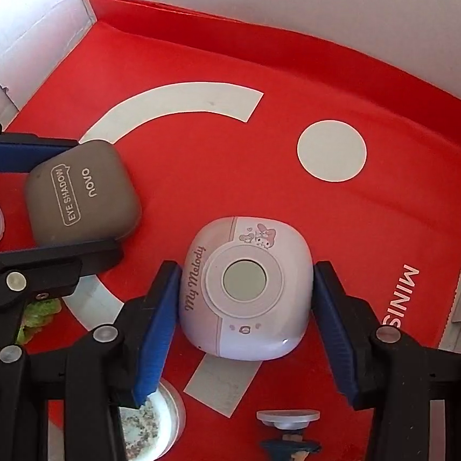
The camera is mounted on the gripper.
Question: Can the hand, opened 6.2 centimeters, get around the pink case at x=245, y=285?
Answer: Yes.

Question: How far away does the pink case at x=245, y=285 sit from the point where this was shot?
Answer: Roughly 100 millimeters.

